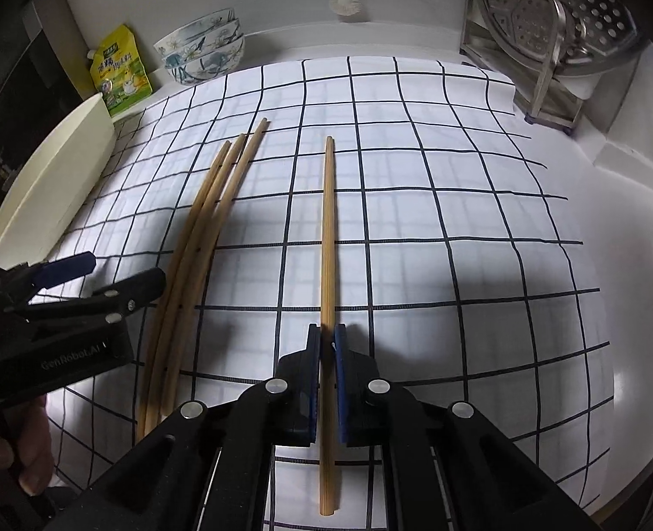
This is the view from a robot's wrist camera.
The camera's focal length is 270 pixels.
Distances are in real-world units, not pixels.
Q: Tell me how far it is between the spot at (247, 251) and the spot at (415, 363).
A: about 11.3 cm
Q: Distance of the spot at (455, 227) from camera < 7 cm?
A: nope
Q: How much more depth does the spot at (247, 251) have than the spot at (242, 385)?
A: about 3.5 cm
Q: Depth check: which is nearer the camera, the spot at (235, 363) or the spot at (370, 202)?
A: the spot at (235, 363)
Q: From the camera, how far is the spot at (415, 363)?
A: about 11.8 cm
